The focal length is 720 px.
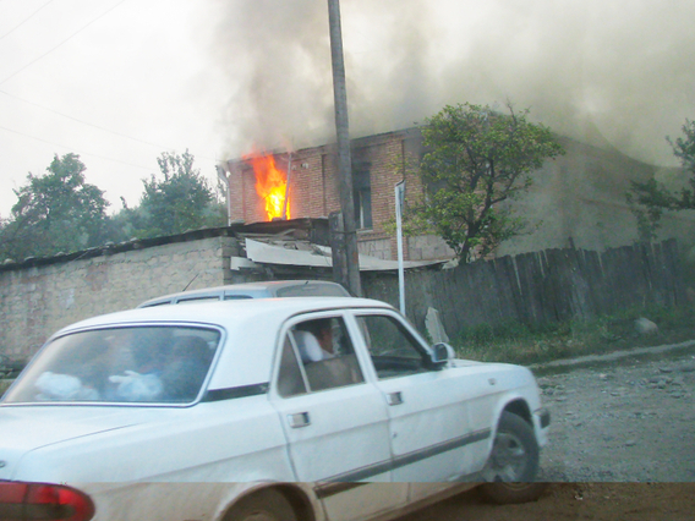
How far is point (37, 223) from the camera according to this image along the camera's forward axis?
21.6m

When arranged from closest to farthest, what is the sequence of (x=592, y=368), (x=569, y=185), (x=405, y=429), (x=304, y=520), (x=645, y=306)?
(x=304, y=520)
(x=405, y=429)
(x=592, y=368)
(x=645, y=306)
(x=569, y=185)

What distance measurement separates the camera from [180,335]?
3259 millimetres

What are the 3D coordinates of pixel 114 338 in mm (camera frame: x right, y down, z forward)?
(-1109, 369, 3406)

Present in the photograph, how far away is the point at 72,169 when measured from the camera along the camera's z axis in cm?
2956

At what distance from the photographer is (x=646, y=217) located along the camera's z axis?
54.8 ft

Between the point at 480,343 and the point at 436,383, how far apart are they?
930cm

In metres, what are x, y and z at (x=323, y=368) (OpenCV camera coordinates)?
(-0.12, 0.53, 3.51)

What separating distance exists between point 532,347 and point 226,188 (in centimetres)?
1429

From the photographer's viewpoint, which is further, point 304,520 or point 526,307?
point 526,307

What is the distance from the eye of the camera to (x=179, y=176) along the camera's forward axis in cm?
4454

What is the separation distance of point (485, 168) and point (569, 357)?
542cm

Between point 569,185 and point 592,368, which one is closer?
point 592,368

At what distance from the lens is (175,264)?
13.8 m

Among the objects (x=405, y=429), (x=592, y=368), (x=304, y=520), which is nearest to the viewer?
(x=304, y=520)

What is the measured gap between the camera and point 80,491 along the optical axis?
2.35 m

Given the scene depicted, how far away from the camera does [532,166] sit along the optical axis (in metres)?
15.6

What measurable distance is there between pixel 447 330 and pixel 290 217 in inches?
379

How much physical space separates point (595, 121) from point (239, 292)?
10015 mm

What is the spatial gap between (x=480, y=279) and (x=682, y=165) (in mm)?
4266

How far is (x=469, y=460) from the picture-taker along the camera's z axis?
4.10 meters

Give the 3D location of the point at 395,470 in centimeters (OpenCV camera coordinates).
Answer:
(23, 102, 353)
